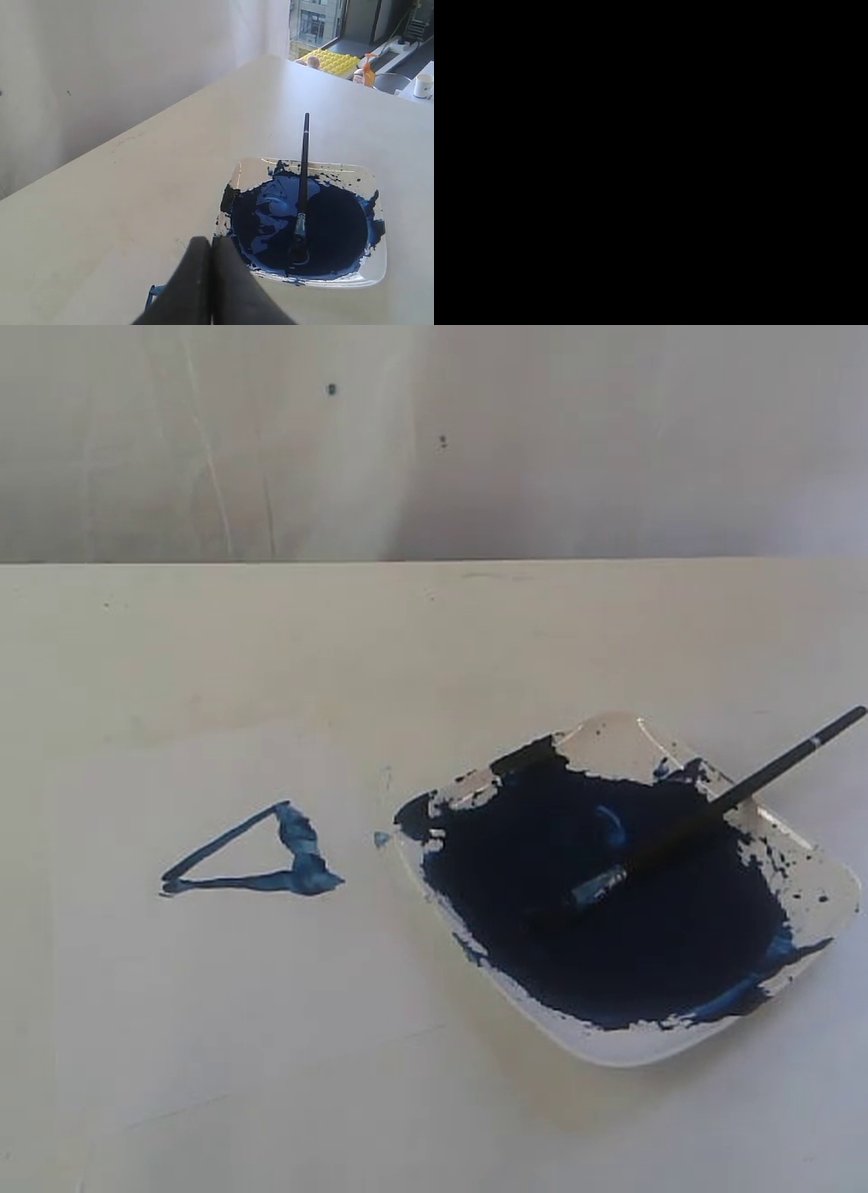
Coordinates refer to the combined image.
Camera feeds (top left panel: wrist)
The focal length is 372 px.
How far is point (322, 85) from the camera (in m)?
0.880
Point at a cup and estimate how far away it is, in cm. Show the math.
Position in the image: (424, 85)
Endpoints: (421, 98), (426, 73)
Span in the image = √((426 - 421)² + (98 - 73)²) = 25 px
Real span ≈ 10.9 cm
Depth = focal length · real span / span in the image = 372 · 10.9 / 25 = 162.2 cm
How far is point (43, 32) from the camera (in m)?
0.674
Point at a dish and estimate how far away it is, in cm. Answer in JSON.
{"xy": [373, 261], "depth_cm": 49.4}
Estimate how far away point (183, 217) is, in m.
0.604
